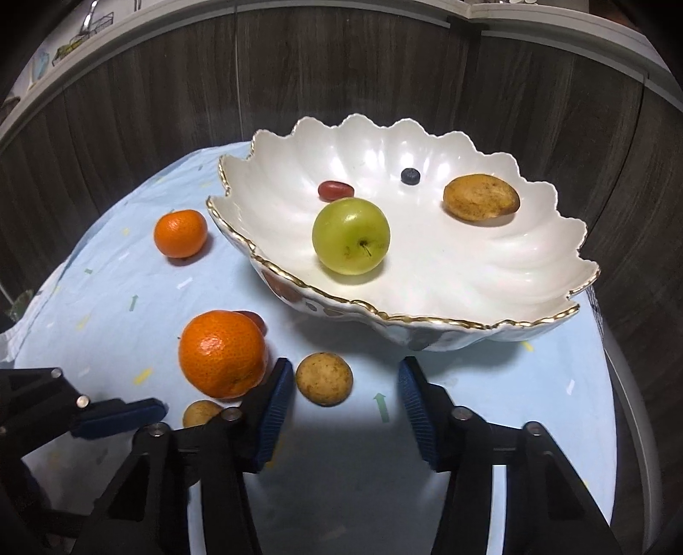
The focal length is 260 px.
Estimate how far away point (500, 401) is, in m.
0.12
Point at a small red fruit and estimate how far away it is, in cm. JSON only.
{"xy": [335, 190], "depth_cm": 22.3}
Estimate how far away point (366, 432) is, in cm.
11.6
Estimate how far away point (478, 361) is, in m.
0.14
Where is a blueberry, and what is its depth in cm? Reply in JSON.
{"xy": [411, 175], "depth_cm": 25.9}
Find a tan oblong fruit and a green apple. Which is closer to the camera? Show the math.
Tan oblong fruit: at (481, 197), depth ~ 20.3 cm
Green apple: at (351, 236), depth ~ 14.5 cm
Compare the depths: 14.5 < 20.3
Closer: green apple
